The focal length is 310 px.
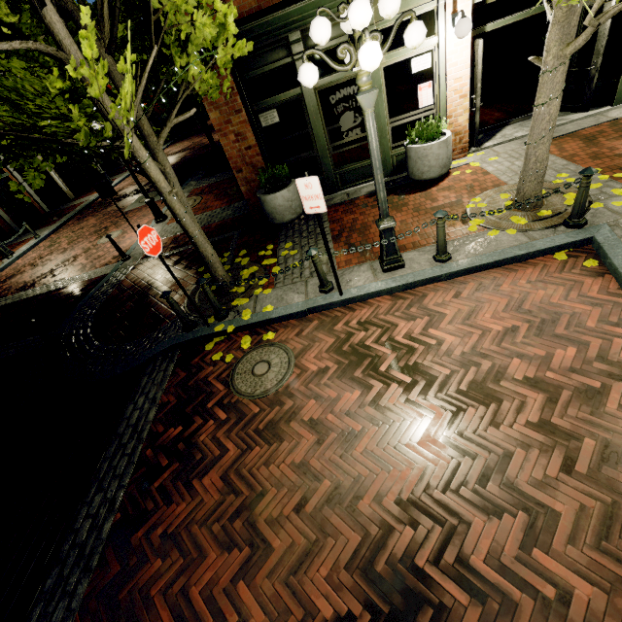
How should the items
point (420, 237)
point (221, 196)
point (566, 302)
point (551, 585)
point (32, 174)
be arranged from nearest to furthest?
1. point (551, 585)
2. point (566, 302)
3. point (32, 174)
4. point (420, 237)
5. point (221, 196)

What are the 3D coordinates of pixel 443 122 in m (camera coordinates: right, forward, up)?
(2.96, 6.94, 4.20)

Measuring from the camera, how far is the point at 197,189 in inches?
545

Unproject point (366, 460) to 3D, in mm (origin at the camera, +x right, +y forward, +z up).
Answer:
(590, 3283, -1575)

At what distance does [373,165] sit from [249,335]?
330 cm

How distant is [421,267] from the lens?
16.9 ft

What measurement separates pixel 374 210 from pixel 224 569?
6839 millimetres

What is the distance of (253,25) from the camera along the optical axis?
607cm

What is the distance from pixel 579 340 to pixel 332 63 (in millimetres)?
4303

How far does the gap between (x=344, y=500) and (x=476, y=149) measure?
8.66 metres

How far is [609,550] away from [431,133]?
7210mm

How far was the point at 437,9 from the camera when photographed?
6.23 m

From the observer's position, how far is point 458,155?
791 cm

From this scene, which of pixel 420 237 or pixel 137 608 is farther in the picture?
pixel 420 237

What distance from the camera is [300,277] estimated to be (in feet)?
19.7

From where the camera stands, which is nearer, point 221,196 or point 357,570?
point 357,570

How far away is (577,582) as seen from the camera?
2234 mm

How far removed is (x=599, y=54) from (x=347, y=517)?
10.4 meters

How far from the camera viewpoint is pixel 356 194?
8.19 meters

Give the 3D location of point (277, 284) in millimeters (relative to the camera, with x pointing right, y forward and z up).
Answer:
(-654, 6070, 522)

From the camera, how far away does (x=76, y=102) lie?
10.3 feet

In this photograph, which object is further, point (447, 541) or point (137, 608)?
point (137, 608)

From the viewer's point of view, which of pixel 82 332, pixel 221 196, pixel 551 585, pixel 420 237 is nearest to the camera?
pixel 551 585
